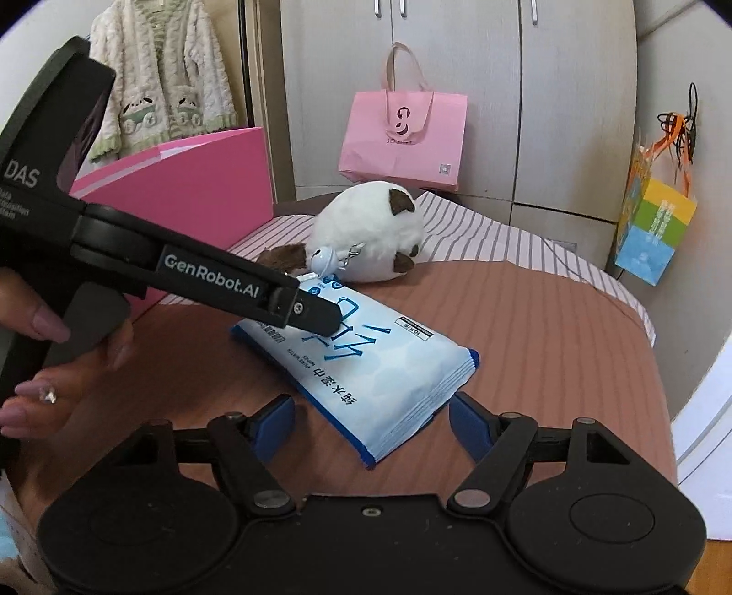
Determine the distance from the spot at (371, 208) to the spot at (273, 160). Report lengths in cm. The distance is about 115.5cm.
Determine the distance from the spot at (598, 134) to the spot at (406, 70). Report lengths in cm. The distance is about 56.0cm.
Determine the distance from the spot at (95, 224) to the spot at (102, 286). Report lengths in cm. The distance is about 2.7cm.
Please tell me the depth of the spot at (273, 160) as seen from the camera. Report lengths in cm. About 116.2cm from the camera.
